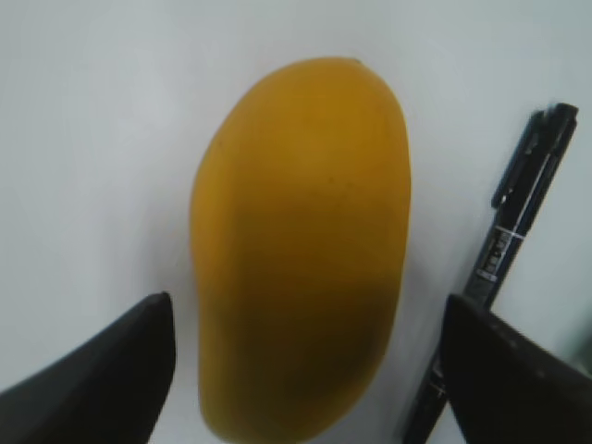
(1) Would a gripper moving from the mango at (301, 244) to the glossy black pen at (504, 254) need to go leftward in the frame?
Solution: No.
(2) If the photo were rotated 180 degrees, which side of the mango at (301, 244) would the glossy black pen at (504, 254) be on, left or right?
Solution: Left.
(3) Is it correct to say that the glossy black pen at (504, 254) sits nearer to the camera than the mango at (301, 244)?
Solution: No.
